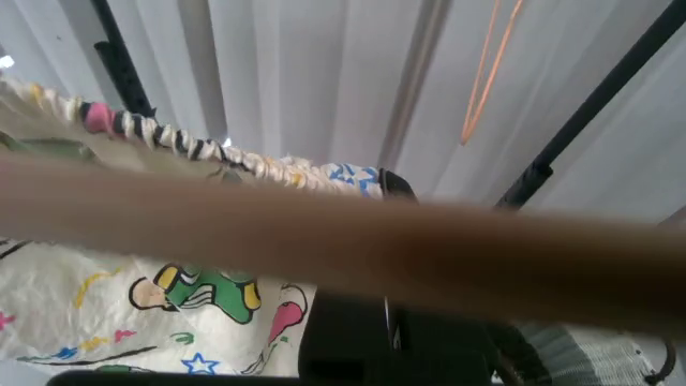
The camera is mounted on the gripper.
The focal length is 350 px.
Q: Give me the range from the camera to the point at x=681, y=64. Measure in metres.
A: About 0.665 metres.
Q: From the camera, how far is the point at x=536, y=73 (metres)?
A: About 0.749 metres.
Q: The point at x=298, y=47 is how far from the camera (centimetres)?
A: About 85.8 centimetres.
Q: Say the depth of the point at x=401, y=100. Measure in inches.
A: About 35.9 inches.
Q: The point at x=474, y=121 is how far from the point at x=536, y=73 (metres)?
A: About 0.165 metres.
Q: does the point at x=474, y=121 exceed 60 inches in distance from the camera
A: No.
